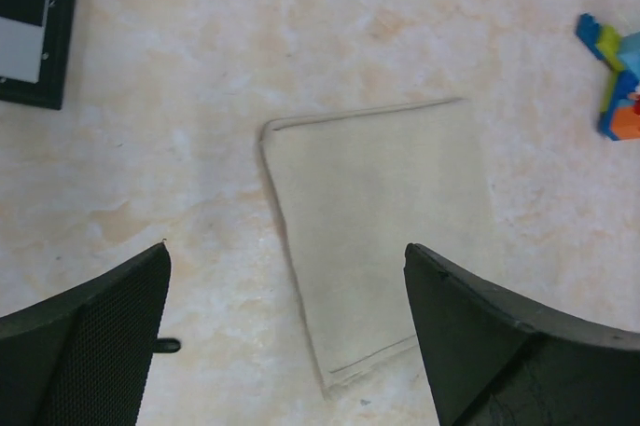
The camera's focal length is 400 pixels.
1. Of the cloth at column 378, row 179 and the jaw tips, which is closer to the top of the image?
the cloth at column 378, row 179
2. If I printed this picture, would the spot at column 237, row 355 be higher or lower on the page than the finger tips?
lower
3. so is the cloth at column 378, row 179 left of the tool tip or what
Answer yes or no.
no
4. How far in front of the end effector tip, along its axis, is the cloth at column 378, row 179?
0.193 m
